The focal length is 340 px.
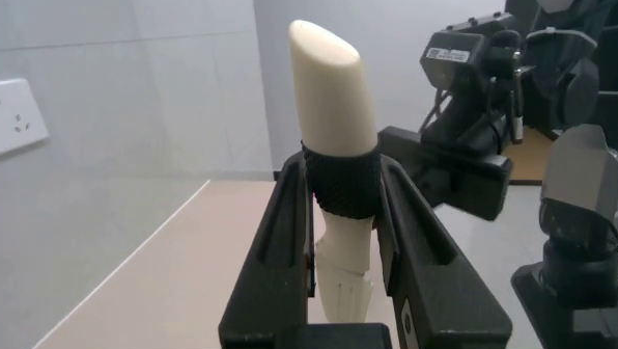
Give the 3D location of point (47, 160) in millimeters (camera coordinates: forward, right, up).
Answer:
(529, -406, 22)

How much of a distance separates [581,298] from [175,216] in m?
0.750

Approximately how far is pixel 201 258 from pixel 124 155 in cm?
26.0

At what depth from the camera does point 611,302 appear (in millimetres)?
338

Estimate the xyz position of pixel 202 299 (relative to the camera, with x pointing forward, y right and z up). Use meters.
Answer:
(0.545, -0.172, -0.202)

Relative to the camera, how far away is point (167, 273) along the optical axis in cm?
60.5

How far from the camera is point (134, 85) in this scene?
0.691 metres

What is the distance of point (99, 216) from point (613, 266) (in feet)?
2.507

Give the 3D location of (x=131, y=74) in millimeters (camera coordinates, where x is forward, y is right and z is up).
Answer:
(684, -356, 200)

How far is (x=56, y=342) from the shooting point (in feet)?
1.572

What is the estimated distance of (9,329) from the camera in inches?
19.11

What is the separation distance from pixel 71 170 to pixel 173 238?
22.6cm

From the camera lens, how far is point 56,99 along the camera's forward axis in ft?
1.769

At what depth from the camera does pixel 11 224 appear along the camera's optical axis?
48.5 cm

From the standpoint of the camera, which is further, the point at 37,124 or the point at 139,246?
the point at 139,246

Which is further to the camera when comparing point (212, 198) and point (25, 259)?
point (212, 198)

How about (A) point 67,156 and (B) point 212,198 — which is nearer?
(A) point 67,156

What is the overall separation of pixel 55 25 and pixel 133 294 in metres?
0.440

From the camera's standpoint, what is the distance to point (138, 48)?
69.4 centimetres

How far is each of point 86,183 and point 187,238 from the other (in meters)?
0.209

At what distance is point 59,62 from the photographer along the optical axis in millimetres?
542
